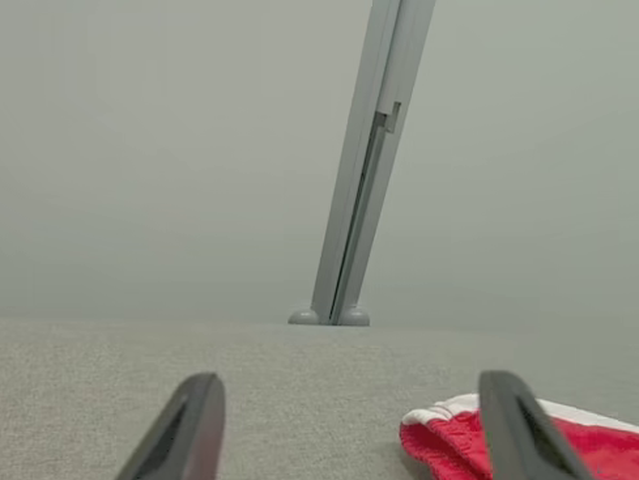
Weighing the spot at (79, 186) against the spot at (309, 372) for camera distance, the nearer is the spot at (309, 372).
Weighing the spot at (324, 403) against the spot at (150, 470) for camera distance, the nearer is the spot at (150, 470).
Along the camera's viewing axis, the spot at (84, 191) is 26.3 inches out.
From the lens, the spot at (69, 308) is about 27.9 inches away.
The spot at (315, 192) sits 29.3 inches from the camera.
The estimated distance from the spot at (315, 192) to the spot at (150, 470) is 26.2 inches.
